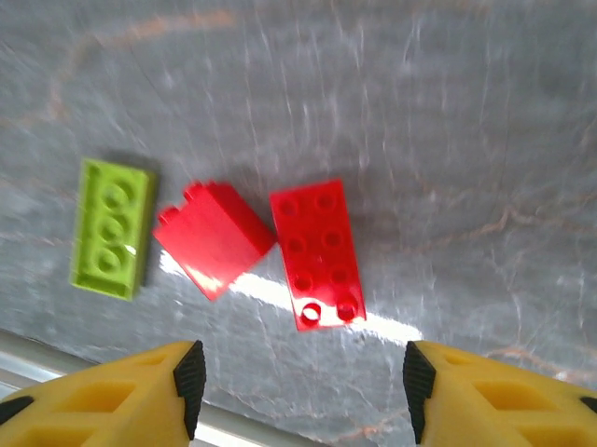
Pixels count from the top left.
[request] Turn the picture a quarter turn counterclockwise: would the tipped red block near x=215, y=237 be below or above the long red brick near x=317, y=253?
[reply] below
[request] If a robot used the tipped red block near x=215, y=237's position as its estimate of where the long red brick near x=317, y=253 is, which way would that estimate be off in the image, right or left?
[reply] left
